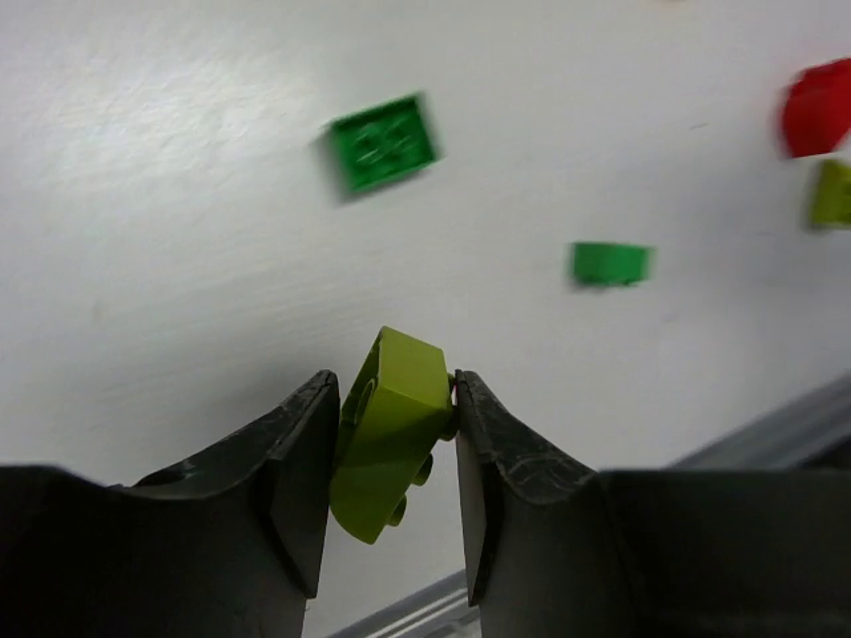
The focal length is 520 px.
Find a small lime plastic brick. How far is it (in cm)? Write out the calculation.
Position in the image: (392, 439)
Endpoints: (344, 528), (434, 347)
Span in pixels = √((434 - 344)² + (528 - 347)²) = 202 px
Actual span ≈ 5.5 cm
Depth = focal length · actual span / span in pixels = 520 · 5.5 / 202 = 14.2 cm
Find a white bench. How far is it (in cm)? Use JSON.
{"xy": [160, 198], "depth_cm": 22.2}
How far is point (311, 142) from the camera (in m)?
0.242
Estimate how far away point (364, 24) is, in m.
0.243
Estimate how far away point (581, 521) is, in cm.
4.2
